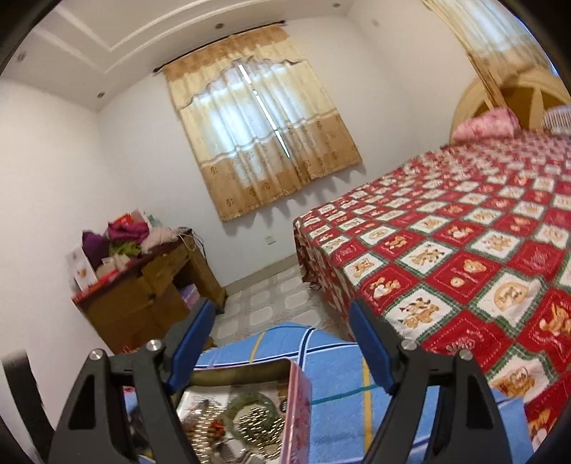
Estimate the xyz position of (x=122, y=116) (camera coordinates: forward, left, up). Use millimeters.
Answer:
(1657, 1735, 1415)

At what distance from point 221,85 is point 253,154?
844mm

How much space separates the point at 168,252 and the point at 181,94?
1600 mm

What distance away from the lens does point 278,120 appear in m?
1.832

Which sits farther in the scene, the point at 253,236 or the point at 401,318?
the point at 253,236

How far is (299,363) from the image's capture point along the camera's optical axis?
0.786 feet

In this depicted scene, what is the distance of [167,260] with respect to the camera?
4.343ft

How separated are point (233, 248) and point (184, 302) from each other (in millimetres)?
919

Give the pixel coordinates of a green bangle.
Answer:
(253, 407)

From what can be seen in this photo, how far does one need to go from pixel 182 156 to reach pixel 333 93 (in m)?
1.655

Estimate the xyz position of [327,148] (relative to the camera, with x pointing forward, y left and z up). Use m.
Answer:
(1.918, -0.463, 0.911)

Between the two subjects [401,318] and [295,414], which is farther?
[401,318]

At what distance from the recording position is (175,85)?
1.634 metres

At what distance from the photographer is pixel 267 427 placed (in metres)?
0.160

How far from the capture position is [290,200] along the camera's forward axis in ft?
6.790

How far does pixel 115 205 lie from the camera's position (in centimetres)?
165.5

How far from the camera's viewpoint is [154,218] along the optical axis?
1925 millimetres

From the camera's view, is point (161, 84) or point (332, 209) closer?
point (332, 209)
